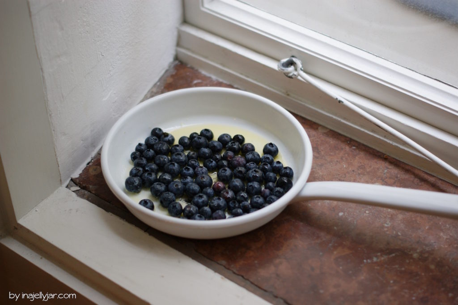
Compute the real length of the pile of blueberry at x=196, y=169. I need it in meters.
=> 0.156m
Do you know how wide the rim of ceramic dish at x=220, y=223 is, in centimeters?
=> 19.1cm
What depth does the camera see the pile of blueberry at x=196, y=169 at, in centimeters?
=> 71.6cm
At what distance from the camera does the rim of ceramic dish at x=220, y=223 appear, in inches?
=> 25.0in
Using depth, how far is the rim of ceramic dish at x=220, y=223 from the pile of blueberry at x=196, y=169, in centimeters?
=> 9.5cm
